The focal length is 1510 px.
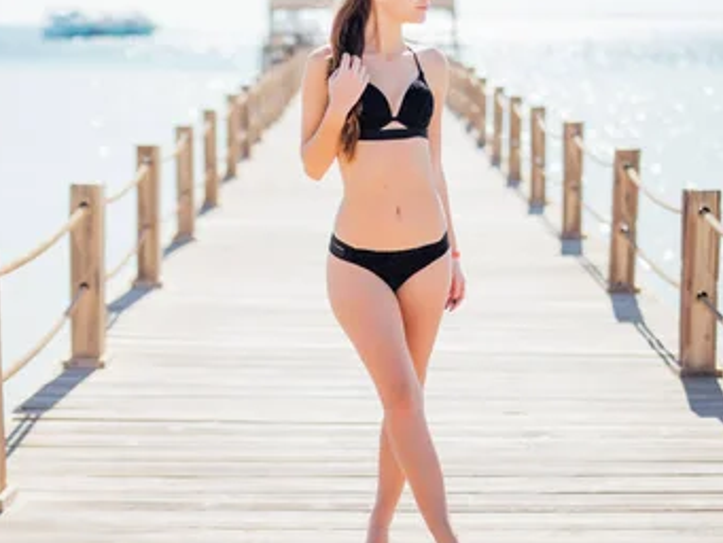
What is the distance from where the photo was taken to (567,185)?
1315 cm

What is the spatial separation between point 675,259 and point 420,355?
79.9ft

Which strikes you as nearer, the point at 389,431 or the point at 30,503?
the point at 389,431

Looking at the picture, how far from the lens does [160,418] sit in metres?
6.98

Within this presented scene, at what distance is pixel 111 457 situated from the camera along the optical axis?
6288 millimetres

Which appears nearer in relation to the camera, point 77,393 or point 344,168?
point 344,168

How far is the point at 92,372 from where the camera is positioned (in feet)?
26.0

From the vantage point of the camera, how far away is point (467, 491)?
5884mm

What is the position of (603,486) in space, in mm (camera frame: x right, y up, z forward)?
(949, -846, 5953)

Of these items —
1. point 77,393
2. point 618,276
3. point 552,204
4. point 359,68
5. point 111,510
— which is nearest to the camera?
point 359,68

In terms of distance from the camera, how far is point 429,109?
4339 mm

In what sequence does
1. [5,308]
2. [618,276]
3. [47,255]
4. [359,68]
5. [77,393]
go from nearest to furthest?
[359,68], [77,393], [618,276], [5,308], [47,255]

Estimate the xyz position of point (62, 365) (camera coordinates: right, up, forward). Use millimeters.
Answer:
(-1613, -509, 8062)

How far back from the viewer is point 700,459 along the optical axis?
249 inches

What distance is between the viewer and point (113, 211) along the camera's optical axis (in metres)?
39.7

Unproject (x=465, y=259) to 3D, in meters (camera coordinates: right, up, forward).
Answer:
(0.86, 0.10, 12.47)

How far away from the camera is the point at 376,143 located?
428 cm

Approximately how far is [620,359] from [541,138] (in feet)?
25.1

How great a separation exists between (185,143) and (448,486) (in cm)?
713

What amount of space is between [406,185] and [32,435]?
2.94m

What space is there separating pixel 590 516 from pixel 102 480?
1903 mm

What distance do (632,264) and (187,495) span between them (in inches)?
213

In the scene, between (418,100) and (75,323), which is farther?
(75,323)
